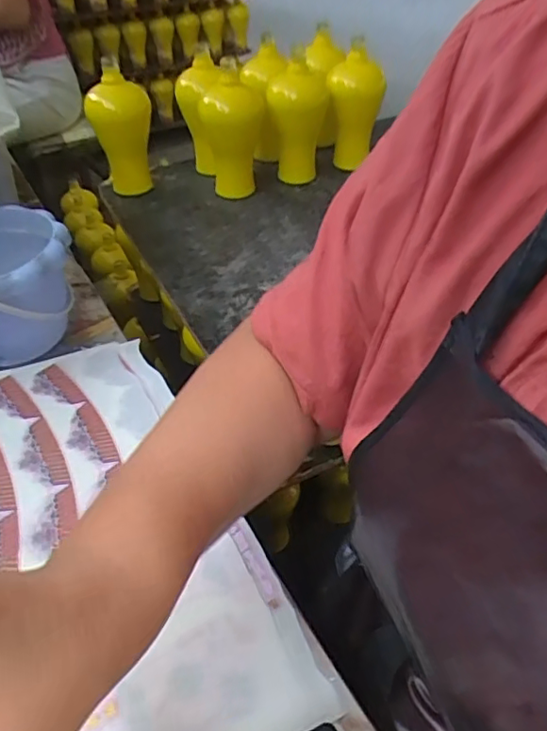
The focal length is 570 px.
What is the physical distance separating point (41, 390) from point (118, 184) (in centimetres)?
74.4

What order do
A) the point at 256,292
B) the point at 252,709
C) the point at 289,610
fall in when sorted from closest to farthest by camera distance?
1. the point at 252,709
2. the point at 289,610
3. the point at 256,292

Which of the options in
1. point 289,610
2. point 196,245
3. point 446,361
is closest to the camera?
point 446,361

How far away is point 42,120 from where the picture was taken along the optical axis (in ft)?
7.38

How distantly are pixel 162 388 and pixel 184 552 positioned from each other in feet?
1.04

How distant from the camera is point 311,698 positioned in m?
0.35

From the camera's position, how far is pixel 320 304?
0.31m

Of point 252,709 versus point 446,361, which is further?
point 252,709

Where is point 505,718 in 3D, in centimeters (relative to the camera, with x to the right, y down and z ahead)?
(8.7, 13.3, 21.7)

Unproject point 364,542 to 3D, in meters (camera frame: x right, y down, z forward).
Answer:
(0.047, 0.091, 0.297)

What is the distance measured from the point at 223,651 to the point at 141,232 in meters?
0.70

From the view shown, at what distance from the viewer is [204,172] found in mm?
1137

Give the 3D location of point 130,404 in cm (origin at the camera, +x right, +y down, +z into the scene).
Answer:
(-13.4, 3.7, 53.8)

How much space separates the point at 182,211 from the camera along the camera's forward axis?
1034 millimetres

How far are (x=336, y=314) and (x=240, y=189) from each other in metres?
0.91

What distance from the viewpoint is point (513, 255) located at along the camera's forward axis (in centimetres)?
22.5

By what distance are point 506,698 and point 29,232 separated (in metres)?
0.59

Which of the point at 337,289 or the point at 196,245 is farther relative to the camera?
the point at 196,245

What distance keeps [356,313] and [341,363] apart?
0.126 feet

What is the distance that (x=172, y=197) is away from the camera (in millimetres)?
1077

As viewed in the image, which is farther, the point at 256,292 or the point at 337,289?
the point at 256,292

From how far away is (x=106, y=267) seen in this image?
5.148 feet

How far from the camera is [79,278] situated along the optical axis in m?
0.71
